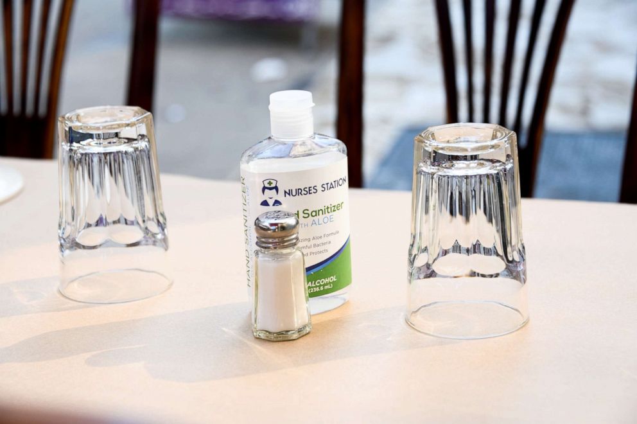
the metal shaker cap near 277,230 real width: 2.9 cm.
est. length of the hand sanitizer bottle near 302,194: 15.8 cm.
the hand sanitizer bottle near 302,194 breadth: 7.5 cm.
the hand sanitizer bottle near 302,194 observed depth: 86.1 cm.
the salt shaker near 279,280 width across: 3.4 cm.
